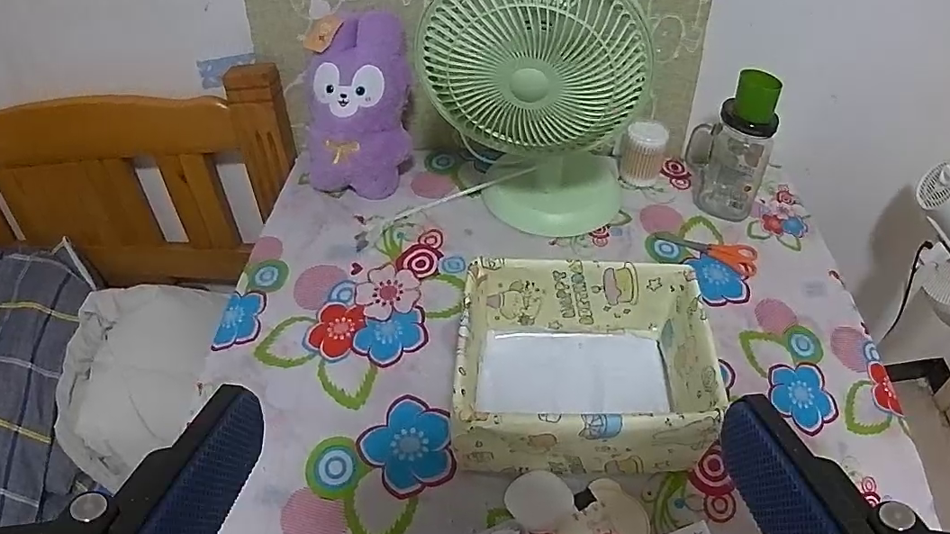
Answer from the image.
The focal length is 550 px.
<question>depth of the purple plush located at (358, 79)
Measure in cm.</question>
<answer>62.2 cm</answer>
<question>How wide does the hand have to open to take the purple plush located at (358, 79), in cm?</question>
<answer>11.4 cm</answer>
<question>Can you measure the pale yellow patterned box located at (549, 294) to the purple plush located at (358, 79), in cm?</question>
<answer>34.2 cm</answer>
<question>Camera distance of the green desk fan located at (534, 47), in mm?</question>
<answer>442 mm</answer>
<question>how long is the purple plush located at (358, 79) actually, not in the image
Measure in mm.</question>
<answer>223 mm</answer>
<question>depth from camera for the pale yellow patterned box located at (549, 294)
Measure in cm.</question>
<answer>48.3 cm</answer>
